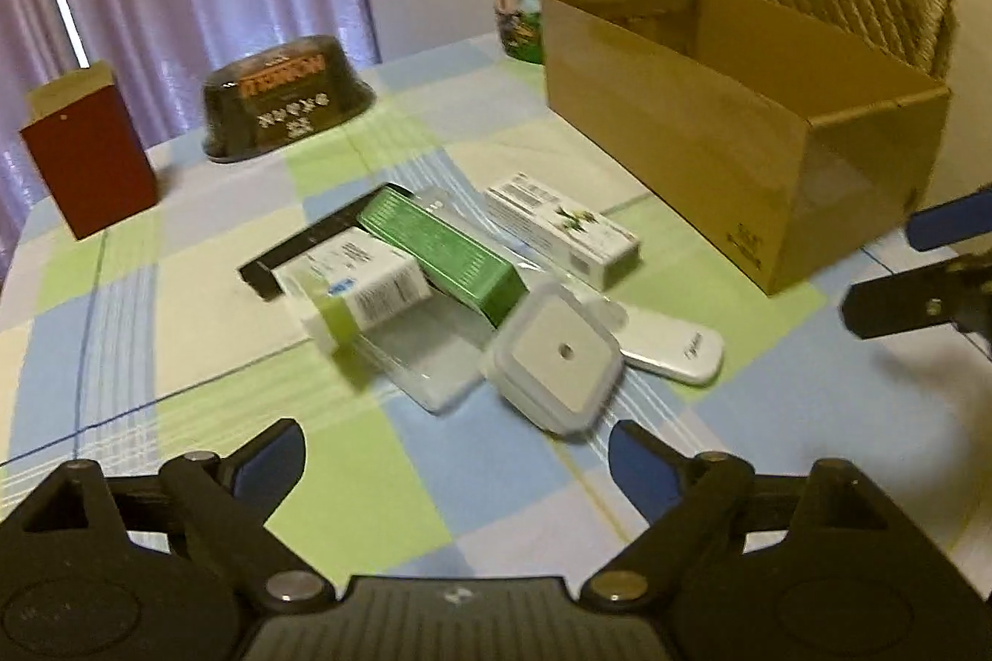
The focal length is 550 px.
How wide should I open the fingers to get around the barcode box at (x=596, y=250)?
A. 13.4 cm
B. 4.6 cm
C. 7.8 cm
B
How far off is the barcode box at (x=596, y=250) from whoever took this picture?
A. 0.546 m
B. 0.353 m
B
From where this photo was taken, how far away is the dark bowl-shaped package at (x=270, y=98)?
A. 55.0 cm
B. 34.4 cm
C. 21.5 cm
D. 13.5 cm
A
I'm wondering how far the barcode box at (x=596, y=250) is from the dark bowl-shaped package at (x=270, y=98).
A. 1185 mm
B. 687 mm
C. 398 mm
C
